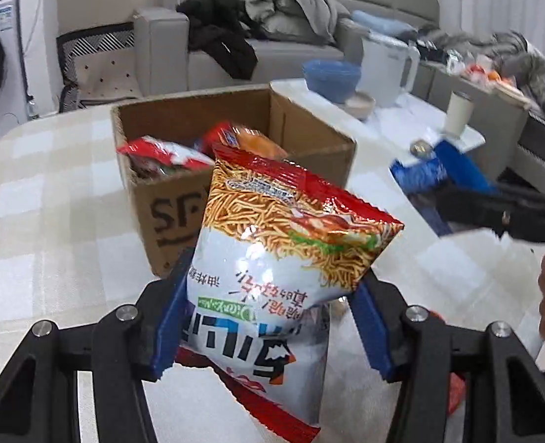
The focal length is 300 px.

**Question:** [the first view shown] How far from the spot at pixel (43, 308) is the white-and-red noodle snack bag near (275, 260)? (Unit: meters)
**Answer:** 0.354m

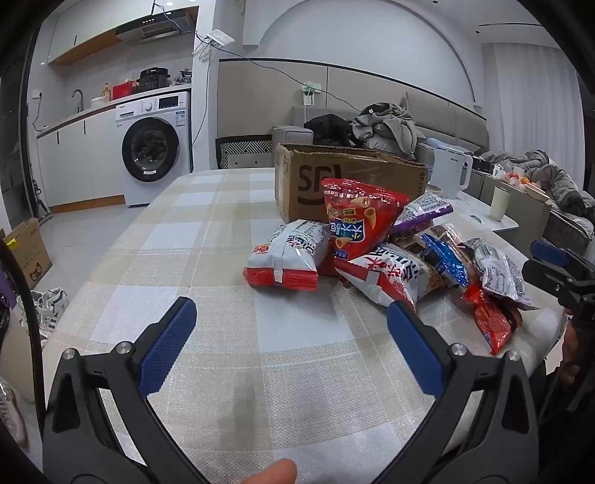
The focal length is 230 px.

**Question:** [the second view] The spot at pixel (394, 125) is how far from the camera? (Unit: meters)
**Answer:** 2.061m

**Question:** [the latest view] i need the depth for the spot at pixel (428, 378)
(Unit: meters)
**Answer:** 0.065m

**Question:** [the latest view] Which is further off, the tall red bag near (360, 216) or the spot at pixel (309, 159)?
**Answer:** The spot at pixel (309, 159)

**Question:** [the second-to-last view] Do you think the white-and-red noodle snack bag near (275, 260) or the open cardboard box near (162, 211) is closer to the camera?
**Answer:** The white-and-red noodle snack bag

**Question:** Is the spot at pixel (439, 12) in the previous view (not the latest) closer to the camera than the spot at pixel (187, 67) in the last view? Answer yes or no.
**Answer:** No

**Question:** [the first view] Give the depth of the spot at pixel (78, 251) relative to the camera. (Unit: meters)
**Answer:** 0.357m

